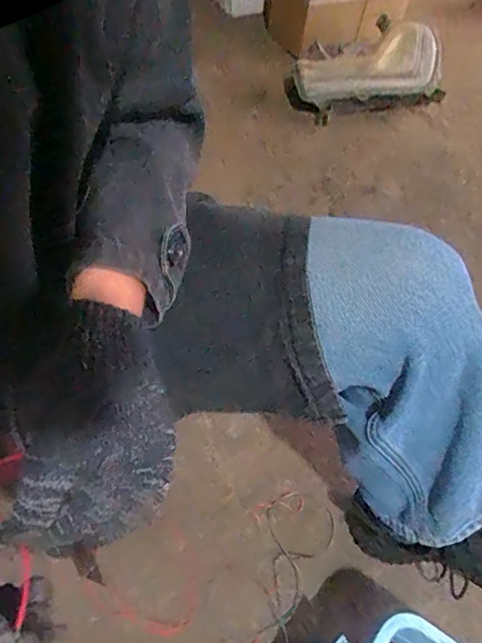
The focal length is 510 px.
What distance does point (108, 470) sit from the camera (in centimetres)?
25.6

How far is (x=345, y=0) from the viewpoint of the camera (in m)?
1.354

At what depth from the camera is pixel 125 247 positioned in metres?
0.314

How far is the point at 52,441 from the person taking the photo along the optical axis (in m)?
0.258

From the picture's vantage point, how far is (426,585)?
2.273 ft

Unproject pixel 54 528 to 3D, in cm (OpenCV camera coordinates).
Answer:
(-9.5, 10.5, 25.8)

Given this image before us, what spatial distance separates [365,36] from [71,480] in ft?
4.718

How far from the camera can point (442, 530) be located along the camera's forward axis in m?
0.550

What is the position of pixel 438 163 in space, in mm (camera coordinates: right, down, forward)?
(542, -433, 1403)

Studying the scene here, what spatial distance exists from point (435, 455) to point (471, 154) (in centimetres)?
117.6

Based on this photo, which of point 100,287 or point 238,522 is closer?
point 100,287

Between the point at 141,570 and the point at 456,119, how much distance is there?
1.370 m

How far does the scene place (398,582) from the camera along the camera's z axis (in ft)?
2.253

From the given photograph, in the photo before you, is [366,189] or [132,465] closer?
[132,465]

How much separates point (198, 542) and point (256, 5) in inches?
61.74

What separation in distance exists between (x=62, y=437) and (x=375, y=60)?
1.387 metres

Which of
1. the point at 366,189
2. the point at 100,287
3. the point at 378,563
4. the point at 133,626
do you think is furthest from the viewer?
the point at 366,189

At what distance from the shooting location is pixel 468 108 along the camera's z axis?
141.0cm

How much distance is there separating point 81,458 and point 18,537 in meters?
0.050

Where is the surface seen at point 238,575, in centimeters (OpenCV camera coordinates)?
(-0.4, 34.5, 68.9)

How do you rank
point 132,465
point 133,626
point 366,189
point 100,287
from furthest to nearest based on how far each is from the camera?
point 366,189, point 133,626, point 100,287, point 132,465

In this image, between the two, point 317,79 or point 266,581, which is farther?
point 317,79

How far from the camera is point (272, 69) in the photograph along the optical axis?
1.395 meters
